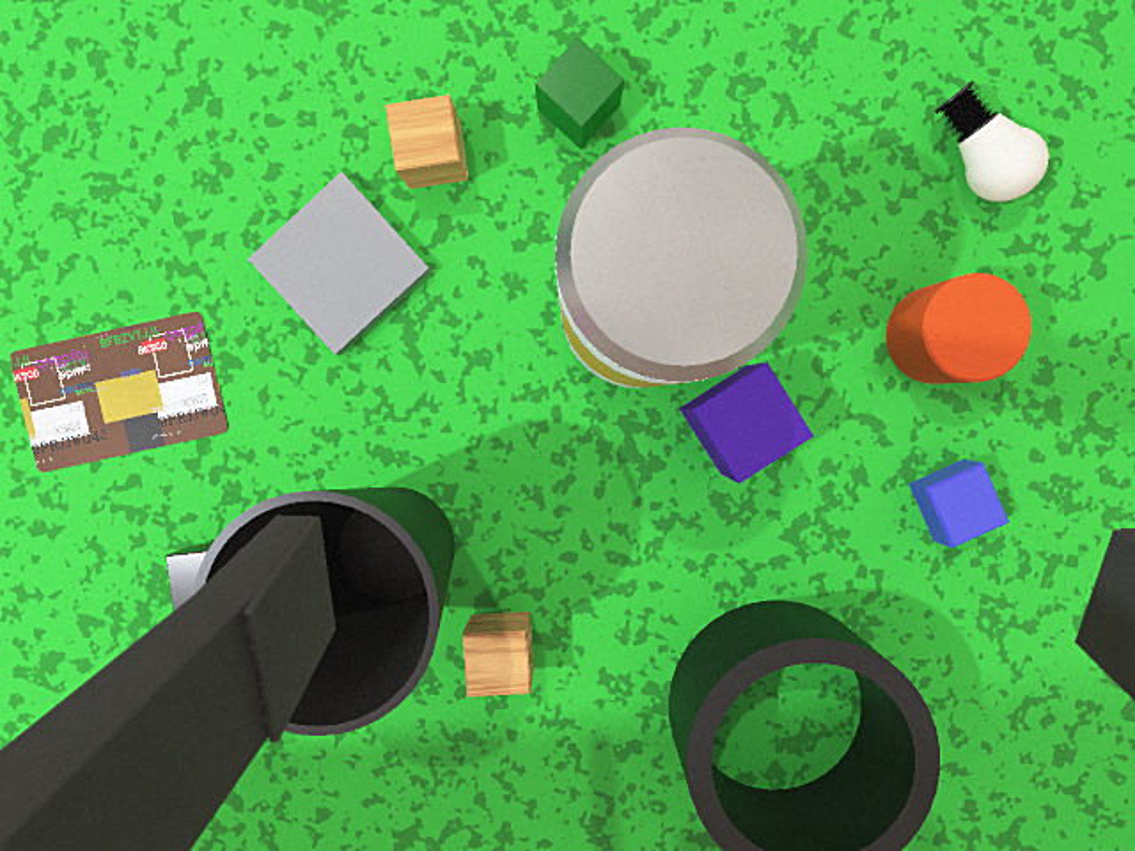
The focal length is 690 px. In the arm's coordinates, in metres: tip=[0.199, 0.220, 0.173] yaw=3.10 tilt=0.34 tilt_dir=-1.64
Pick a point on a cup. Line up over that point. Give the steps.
Cup: at (362, 596)
Where the gripper would land: (615, 457)
Offset right in the image ~ -0.109 m
Offset up in the image ~ -0.060 m
Image right, in the arm's axes = (cos(yaw), sin(yaw)) = (cos(3.10), sin(3.10)) = (-0.999, 0.042)
Image up, in the arm's axes = (-sin(yaw), cos(yaw)) = (-0.042, -0.999)
Move = offset right * image right + offset up * image up = -0.109 * (-0.999, 0.042) + (-0.060) * (-0.042, -0.999) = (0.111, 0.055) m
Target = tip + move = (0.199, 0.220) + (0.111, 0.055) = (0.310, 0.275) m
Distance to move = sqrt(0.111**2 + 0.055**2) = 0.124 m
Lined up before moving (within 0.02 m)? 0.124 >= 0.02, so no
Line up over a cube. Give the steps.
Cube: at (745, 422)
Where the gripper would land: (615, 457)
Offset right in the image ~ 0.047 m
Offset up in the image ~ 0.017 m
Image right, in the arm's axes = (cos(yaw), sin(yaw)) = (cos(3.10), sin(3.10)) = (-0.999, 0.042)
Image up, in the arm's axes = (-sin(yaw), cos(yaw)) = (-0.042, -0.999)
Move = offset right * image right + offset up * image up = 0.047 * (-0.999, 0.042) + 0.017 * (-0.042, -0.999) = (-0.048, -0.015) m
Target = tip + move = (0.199, 0.220) + (-0.048, -0.015) = (0.151, 0.205) m
Distance to move = sqrt((-0.048)**2 + (-0.015)**2) = 0.050 m
Lined up before moving (within 0.02 m)? 0.050 >= 0.02, so no
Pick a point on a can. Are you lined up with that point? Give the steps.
Can: at (678, 259)
Where the gripper would land: (615, 457)
Offset right in the image ~ 0.007 m
Offset up in the image ~ 0.061 m
Image right, in the arm's axes = (cos(yaw), sin(yaw)) = (cos(3.10), sin(3.10)) = (-0.999, 0.042)
Image up, in the arm's axes = (-sin(yaw), cos(yaw)) = (-0.042, -0.999)
Move = offset right * image right + offset up * image up = 0.007 * (-0.999, 0.042) + 0.061 * (-0.042, -0.999) = (-0.010, -0.061) m
Target = tip + move = (0.199, 0.220) + (-0.010, -0.061) = (0.189, 0.159) m
Distance to move = sqrt((-0.010)**2 + (-0.061)**2) = 0.062 m
Lined up (within 0.02 m)? 0.062 >= 0.02, so no
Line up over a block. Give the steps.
Block: at (499, 655)
Where the gripper would land: (615, 457)
Offset right in the image ~ -0.048 m
Offset up in the image ~ -0.078 m
Image right, in the arm's axes = (cos(yaw), sin(yaw)) = (cos(3.10), sin(3.10)) = (-0.999, 0.042)
Image up, in the arm's axes = (-sin(yaw), cos(yaw)) = (-0.042, -0.999)
Move = offset right * image right + offset up * image up = -0.048 * (-0.999, 0.042) + (-0.078) * (-0.042, -0.999) = (0.051, 0.076) m
Target = tip + move = (0.199, 0.220) + (0.051, 0.076) = (0.250, 0.296) m
Distance to move = sqrt(0.051**2 + 0.076**2) = 0.092 m
Lined up before moving (within 0.02 m)? 0.092 >= 0.02, so no
